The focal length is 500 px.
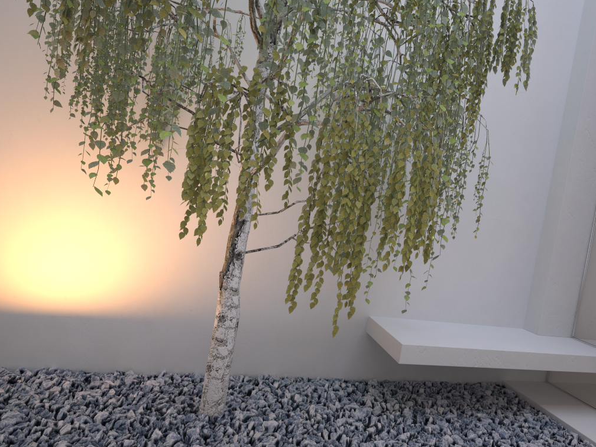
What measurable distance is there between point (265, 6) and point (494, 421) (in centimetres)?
234

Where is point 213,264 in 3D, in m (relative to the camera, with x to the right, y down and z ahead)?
(-0.45, 0.24, 3.01)

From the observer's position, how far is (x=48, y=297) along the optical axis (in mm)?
2930

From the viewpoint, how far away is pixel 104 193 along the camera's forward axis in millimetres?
2940

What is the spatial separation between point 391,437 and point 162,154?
1.76 metres

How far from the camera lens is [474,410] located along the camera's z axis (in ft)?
8.90

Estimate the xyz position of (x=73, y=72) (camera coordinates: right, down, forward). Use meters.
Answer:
(-0.84, -0.57, 2.27)

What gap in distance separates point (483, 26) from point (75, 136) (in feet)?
6.80

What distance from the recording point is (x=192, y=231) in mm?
2992

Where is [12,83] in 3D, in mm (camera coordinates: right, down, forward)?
(-1313, -649, 2879)

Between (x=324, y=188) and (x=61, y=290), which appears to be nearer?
(x=324, y=188)

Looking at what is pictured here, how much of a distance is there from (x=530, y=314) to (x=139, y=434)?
8.00ft

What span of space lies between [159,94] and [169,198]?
104 centimetres

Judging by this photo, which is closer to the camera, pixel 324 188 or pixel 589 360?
pixel 324 188

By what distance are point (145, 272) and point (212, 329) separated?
1.53ft

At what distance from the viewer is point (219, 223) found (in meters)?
1.70

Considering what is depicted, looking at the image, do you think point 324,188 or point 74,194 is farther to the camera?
point 74,194

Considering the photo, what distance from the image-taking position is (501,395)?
2.99 meters

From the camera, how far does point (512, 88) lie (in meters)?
3.18

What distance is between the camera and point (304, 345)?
309 centimetres

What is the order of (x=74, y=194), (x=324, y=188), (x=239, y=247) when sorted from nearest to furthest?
(x=324, y=188) → (x=239, y=247) → (x=74, y=194)

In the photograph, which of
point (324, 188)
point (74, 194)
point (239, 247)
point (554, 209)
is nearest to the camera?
point (324, 188)

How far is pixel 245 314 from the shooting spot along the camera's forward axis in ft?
9.98
